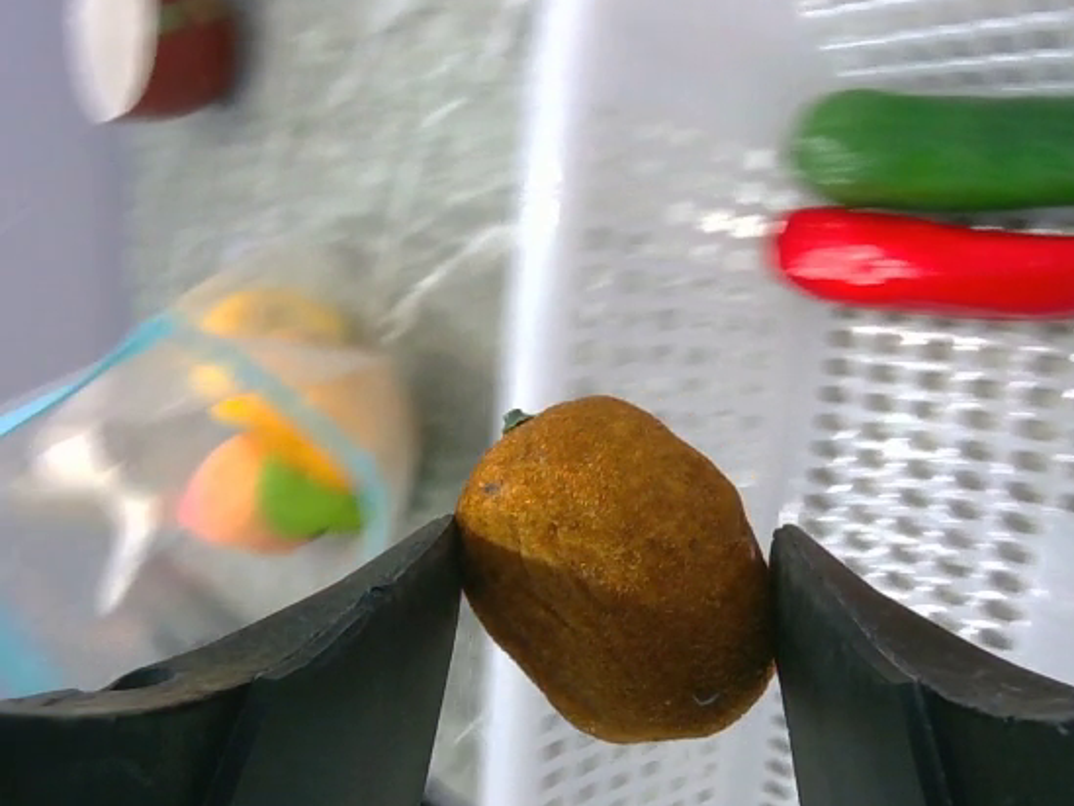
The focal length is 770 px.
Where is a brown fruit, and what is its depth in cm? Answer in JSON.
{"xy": [619, 576], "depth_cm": 12.3}
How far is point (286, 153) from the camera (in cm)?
47.1
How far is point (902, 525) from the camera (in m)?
0.25
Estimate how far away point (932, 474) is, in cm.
24.5
